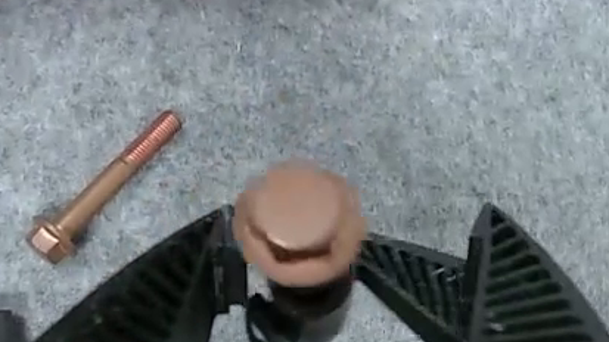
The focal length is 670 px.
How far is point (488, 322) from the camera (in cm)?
9.6
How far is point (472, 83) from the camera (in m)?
0.34
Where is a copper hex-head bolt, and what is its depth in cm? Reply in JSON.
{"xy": [52, 236], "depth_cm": 24.6}
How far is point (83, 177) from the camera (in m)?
0.27
